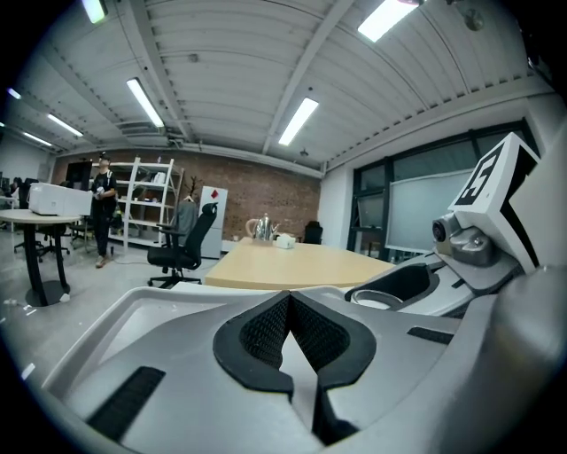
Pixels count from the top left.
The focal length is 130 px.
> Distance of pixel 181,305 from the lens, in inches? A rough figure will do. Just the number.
6
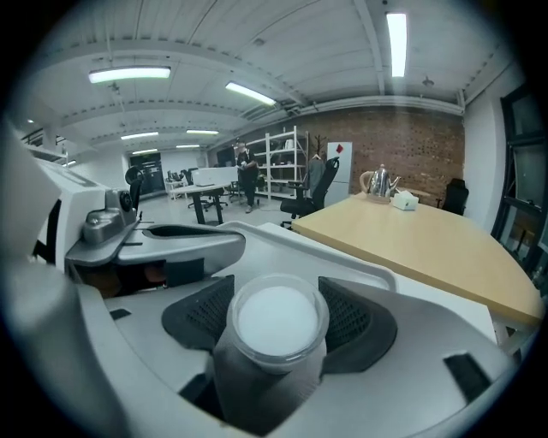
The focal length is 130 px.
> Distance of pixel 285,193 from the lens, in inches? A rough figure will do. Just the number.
155
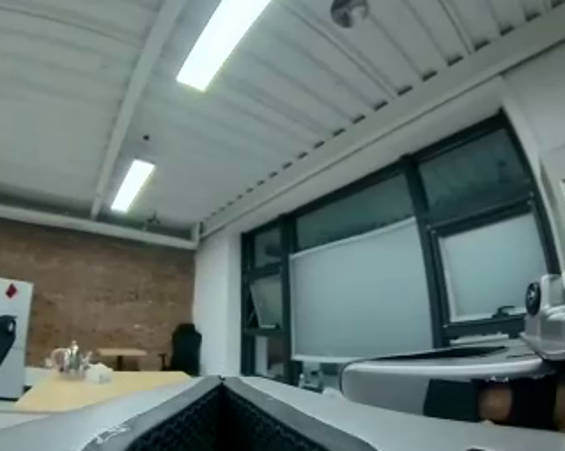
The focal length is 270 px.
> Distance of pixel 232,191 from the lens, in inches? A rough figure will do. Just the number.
137
